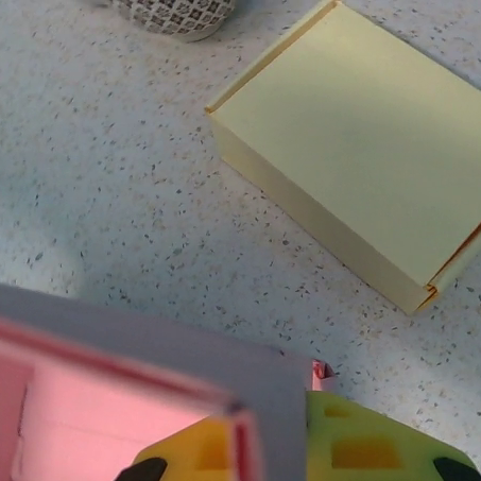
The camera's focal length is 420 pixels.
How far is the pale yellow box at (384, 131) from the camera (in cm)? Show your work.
True size ≈ 11.1 cm
Opposite edges: (303, 226), (442, 65)
Apparent size = √((442 - 303)² + (226 - 65)²) = 213 px
Distance from the camera = focal length · true size / apparent size = 420 · 11.1 / 213 = 21.9 cm
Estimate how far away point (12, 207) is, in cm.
26.0
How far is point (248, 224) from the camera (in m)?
0.242
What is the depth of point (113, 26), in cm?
30.3
